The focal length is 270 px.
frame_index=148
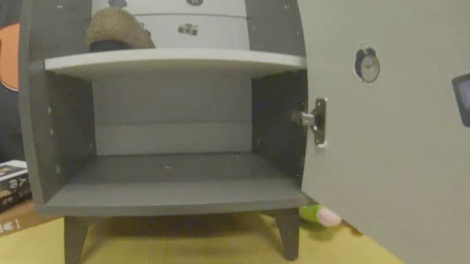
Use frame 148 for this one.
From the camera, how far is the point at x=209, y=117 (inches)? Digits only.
22.5
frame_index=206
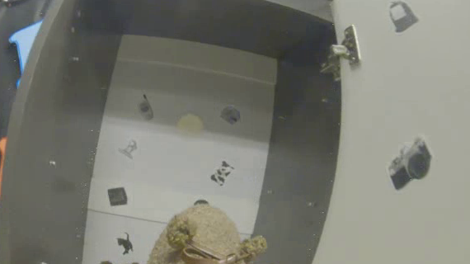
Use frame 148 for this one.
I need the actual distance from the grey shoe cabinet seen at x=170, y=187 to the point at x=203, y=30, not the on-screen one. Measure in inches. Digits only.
15.7
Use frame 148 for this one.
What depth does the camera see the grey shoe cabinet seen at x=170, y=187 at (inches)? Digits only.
14.1
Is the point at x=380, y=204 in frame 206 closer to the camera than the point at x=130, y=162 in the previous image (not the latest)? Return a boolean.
True
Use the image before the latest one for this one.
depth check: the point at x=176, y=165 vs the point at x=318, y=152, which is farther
point at x=176, y=165
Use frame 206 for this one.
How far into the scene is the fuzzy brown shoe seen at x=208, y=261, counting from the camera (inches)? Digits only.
5.3
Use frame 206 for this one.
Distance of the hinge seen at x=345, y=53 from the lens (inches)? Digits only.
12.2
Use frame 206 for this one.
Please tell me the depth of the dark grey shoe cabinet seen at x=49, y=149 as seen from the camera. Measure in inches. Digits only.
10.9
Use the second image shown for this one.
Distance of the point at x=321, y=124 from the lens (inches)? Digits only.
14.4
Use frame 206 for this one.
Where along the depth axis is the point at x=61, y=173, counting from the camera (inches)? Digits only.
12.6
